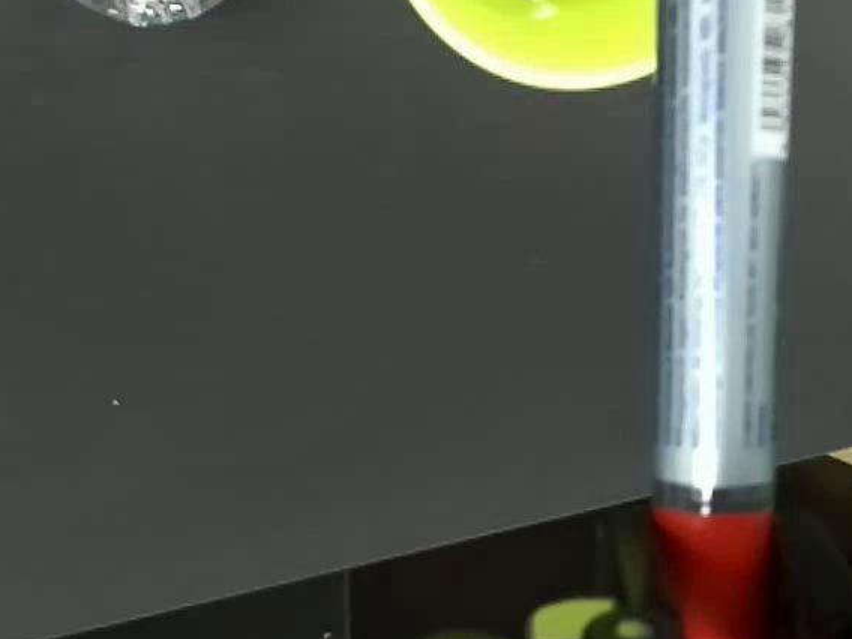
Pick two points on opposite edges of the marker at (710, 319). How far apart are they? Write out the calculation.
Physical size ≈ 1.6 cm
Edges: (661, 318), (776, 322)
Size in the image = √((776 - 661)² + (322 - 318)²) = 115 px
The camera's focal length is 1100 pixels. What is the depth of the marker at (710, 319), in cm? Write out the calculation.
Depth = focal length × physical size / size in the image = 1100 × 1.6 / 115 = 15.3 cm
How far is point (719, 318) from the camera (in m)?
0.150
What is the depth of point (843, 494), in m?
1.761
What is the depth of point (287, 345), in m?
0.420
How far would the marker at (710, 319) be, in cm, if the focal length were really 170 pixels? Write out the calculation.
Depth = focal length × physical size / size in the image = 170 × 1.6 / 115 = 2.4 cm
